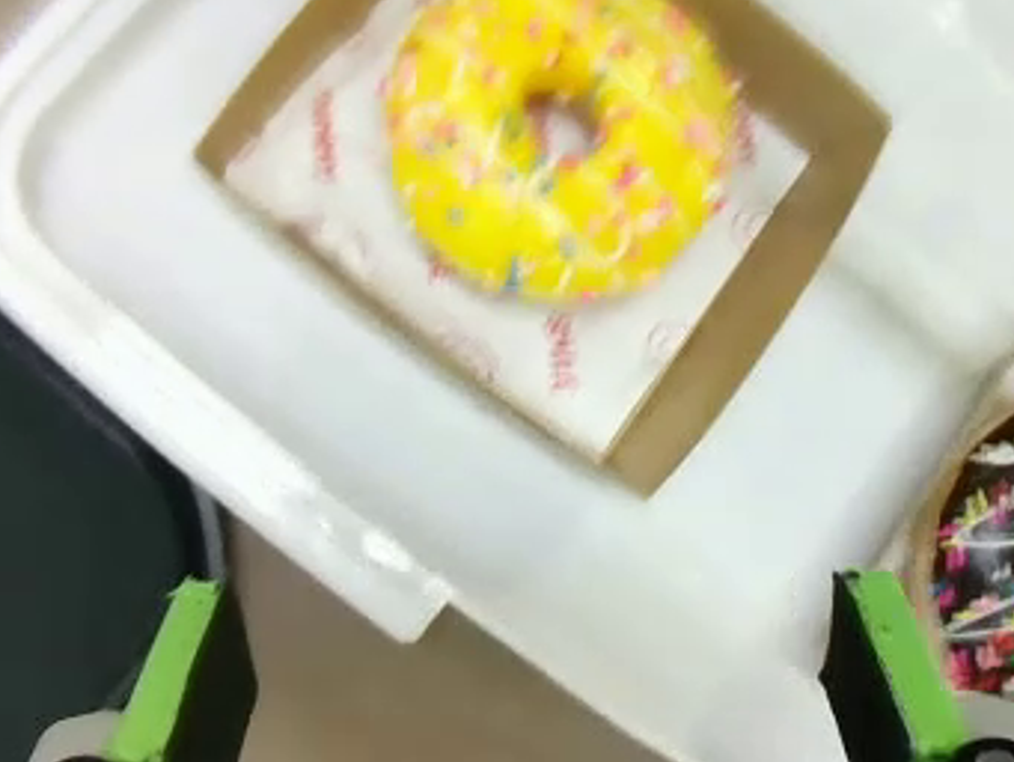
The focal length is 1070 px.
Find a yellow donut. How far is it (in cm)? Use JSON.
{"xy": [569, 31], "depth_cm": 27.1}
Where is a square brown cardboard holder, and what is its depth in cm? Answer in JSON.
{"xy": [801, 90], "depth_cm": 30.1}
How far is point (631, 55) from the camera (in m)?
0.275
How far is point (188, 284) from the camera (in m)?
0.270
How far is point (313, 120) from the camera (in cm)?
28.2
